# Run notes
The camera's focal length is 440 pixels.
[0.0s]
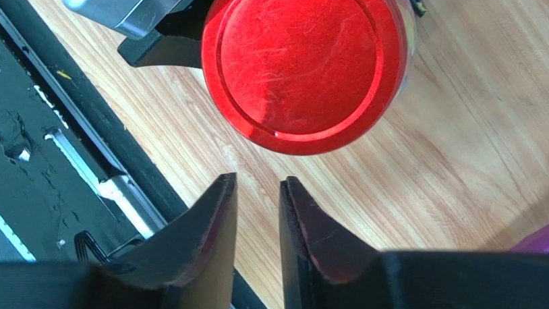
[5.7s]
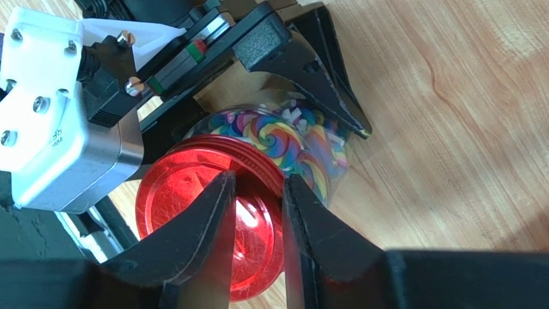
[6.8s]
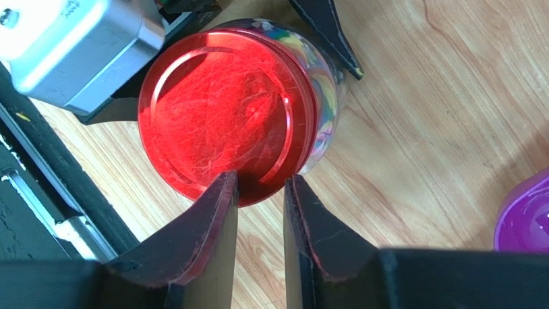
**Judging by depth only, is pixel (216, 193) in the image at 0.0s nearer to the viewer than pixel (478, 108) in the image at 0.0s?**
Yes

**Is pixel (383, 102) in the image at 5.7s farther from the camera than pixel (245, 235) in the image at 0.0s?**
No

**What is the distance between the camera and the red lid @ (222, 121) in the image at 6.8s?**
About 5.7 in

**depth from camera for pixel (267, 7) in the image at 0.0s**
About 5.0 in

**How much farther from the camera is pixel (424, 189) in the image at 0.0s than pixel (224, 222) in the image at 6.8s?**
6.5 in

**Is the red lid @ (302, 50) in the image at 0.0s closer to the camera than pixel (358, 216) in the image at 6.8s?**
Yes

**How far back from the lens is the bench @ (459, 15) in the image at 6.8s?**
About 9.6 in

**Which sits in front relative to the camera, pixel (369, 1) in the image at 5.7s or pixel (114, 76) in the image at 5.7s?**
Pixel (114, 76) in the image at 5.7s

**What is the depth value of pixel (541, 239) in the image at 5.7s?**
About 9.9 in

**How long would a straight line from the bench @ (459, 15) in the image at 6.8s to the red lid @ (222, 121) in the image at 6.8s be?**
About 6.6 in

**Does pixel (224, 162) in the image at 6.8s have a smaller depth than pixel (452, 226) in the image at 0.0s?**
Yes

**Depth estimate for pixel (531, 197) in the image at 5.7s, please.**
About 9.7 in

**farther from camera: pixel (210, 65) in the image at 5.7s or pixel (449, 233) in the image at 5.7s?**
Pixel (449, 233) in the image at 5.7s

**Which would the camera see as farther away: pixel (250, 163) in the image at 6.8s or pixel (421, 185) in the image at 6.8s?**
Pixel (421, 185) in the image at 6.8s

